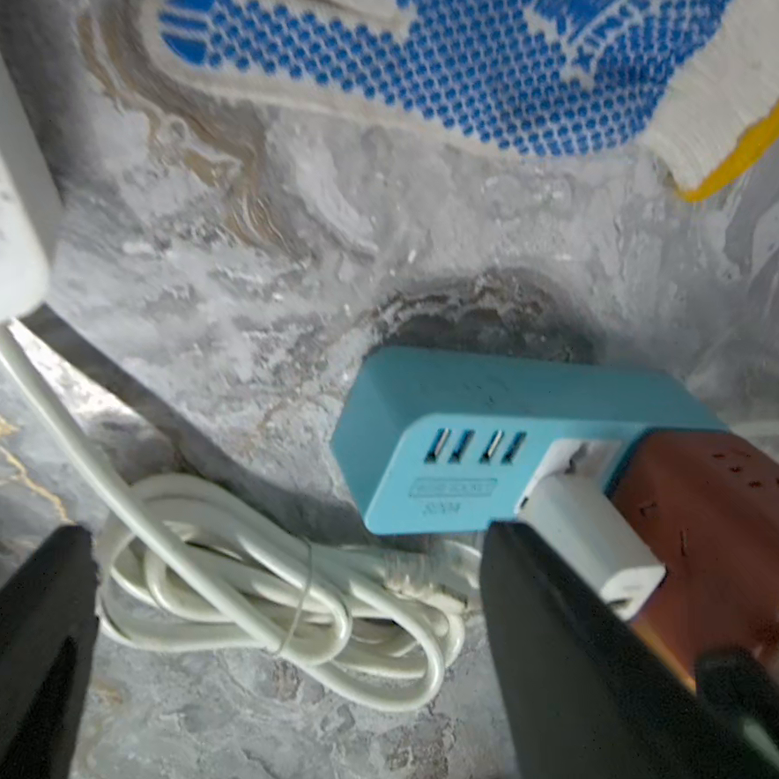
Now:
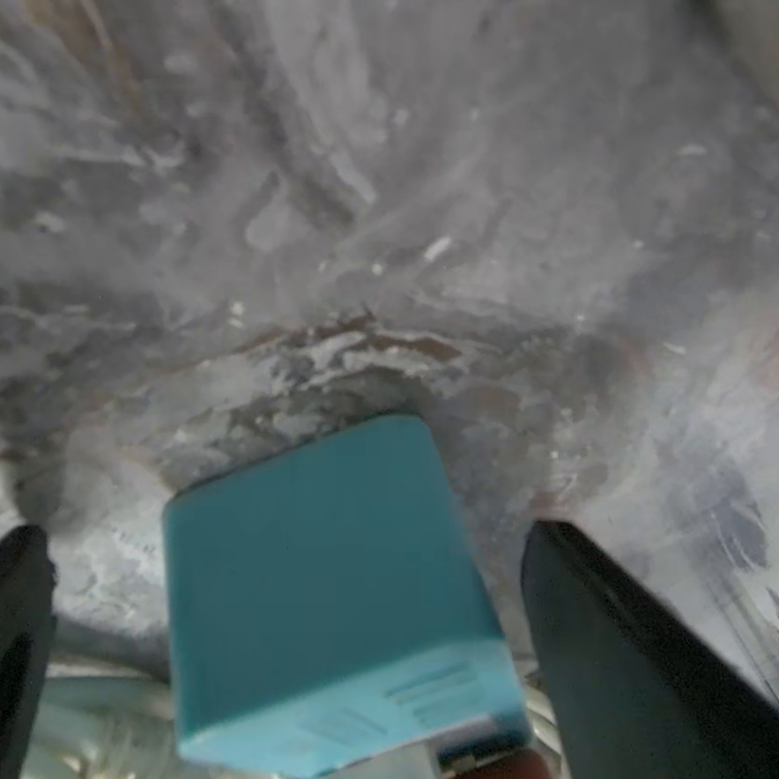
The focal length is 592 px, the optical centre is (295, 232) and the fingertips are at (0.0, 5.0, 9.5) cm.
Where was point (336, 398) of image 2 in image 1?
[404, 336]
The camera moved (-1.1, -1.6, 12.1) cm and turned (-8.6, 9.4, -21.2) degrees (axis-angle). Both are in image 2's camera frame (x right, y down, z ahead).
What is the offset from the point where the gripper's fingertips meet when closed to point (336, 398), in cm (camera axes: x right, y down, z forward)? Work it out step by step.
Match in image 1: (404, 336)
Lens distortion: small
With the camera's turn undone = (404, 336) rotated by (8.6, -9.4, 21.2) degrees = (279, 261)
Shift in y = 261 - 398 = -137 px
Pixels from centre = 261 - 232 = 29 px
Depth = (focal length * move down - pixels from centre * move ahead) / shift = (592 * (-1.6) - 29 * 12.1) / (-137) = (-947.2 - 350.9) / (-137) = -1298.1 / (-137) = 9.5 cm
Right of the camera: about 0.6 cm
Down from the camera: about 2.5 cm
Offset = (right, down, depth) - fingertips = (0.6, 2.5, 9.5) - (0.0, 5.0, 9.5) = (0.6, -2.5, 0.0) cm
Would closing now pinch that exact spot? no
